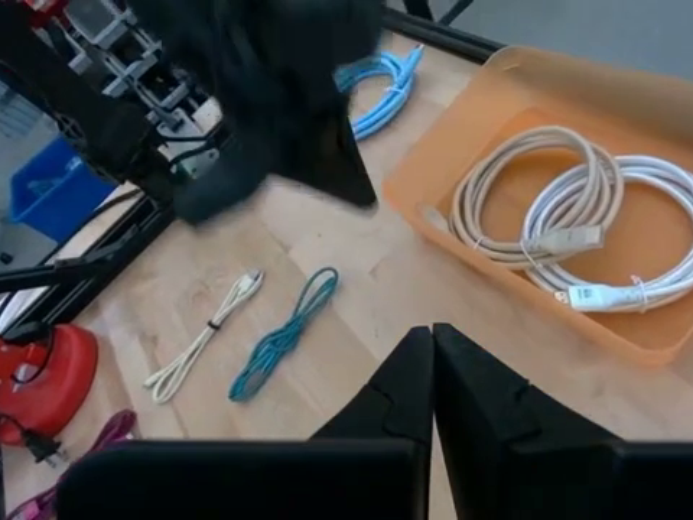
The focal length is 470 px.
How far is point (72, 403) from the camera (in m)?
0.53
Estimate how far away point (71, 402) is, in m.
0.53
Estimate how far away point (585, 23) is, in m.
1.72
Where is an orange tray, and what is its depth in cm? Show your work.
Position in the image: (651, 114)
Edge pixels: (524, 296), (663, 76)
Apparent span = √((663 − 524)² + (296 − 76)²) = 260 px
Real span ≈ 19.1 cm
Depth = focal length × real span / apparent span = 470 × 19.1 / 260 = 34.5 cm
